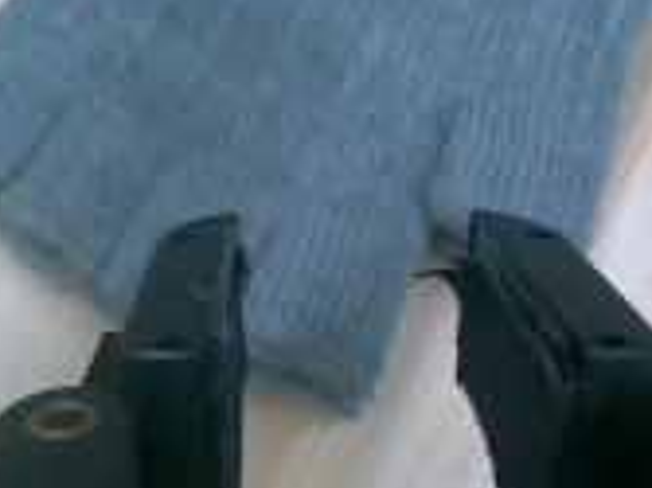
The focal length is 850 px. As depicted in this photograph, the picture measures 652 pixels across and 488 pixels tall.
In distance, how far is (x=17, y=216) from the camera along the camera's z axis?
0.501ft

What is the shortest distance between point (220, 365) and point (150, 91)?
0.297 feet

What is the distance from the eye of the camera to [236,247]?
0.347 feet

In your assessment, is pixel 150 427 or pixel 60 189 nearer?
pixel 150 427

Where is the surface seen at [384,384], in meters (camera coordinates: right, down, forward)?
(0.011, 0.026, 0.158)

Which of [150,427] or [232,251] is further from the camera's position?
[232,251]

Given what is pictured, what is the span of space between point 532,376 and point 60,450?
4.7 cm

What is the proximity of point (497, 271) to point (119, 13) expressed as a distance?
9.7 cm

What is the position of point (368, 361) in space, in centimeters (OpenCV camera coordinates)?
(0.7, 2.1, 14.8)

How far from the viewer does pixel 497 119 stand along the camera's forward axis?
0.544 ft

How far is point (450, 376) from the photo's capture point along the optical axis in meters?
0.159

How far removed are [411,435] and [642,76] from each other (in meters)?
0.088

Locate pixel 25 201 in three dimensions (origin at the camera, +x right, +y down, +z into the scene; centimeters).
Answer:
(-5.5, -0.8, 15.3)

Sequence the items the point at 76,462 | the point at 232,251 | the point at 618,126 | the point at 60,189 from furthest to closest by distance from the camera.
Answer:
the point at 618,126 → the point at 60,189 → the point at 232,251 → the point at 76,462

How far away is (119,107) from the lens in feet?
0.520

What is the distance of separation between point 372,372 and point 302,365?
1.2 centimetres

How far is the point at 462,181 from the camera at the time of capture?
0.527 ft

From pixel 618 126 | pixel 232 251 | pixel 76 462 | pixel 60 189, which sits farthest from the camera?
pixel 618 126

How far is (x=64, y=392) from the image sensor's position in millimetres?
78

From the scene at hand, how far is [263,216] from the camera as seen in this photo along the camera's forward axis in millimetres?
153

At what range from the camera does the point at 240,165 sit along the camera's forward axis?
15.7 centimetres

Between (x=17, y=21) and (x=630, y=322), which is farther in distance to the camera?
(x=17, y=21)
